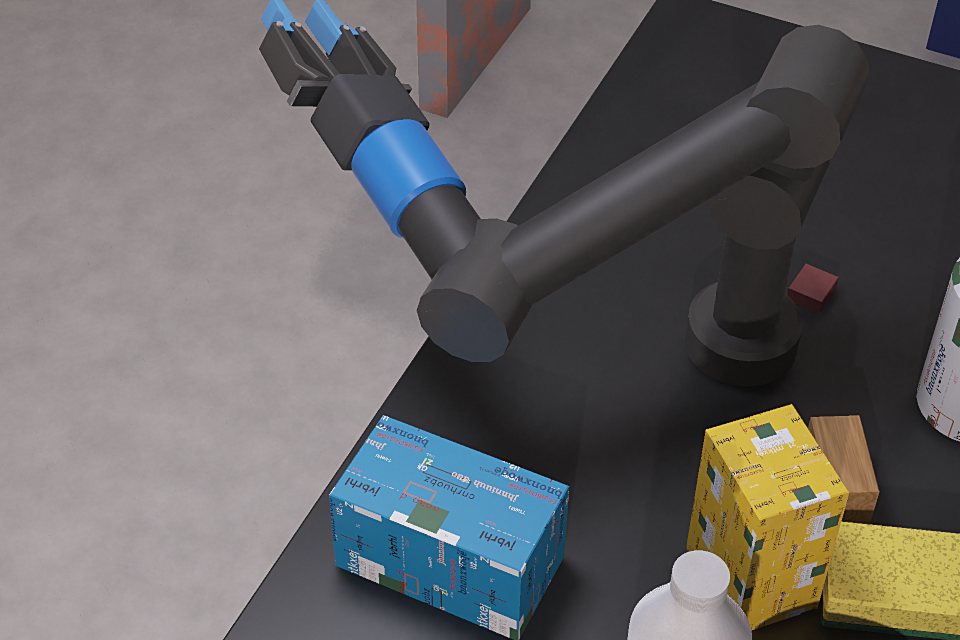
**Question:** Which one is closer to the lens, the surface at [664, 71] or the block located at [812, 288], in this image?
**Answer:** the block located at [812, 288]

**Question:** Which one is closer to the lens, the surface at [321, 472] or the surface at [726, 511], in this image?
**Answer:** the surface at [726, 511]

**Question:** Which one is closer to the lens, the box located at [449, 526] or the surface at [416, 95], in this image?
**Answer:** the box located at [449, 526]

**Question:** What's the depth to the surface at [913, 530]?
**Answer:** around 108.7 centimetres

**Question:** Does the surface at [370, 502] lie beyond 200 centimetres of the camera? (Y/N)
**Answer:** N

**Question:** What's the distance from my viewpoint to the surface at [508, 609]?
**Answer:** around 104.3 centimetres

